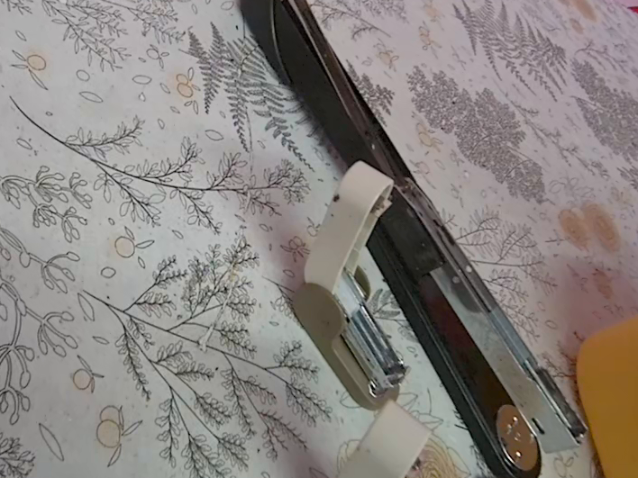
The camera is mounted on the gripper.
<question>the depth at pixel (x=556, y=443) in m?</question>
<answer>0.333 m</answer>
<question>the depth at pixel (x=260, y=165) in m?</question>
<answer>0.318 m</answer>
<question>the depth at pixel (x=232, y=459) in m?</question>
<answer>0.249 m</answer>
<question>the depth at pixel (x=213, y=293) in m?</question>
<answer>0.270 m</answer>
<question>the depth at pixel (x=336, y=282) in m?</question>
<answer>0.281 m</answer>
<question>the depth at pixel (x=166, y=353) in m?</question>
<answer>0.245 m</answer>
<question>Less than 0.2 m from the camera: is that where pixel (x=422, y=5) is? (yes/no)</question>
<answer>No</answer>
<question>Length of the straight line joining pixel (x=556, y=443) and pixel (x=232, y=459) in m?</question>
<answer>0.165 m</answer>
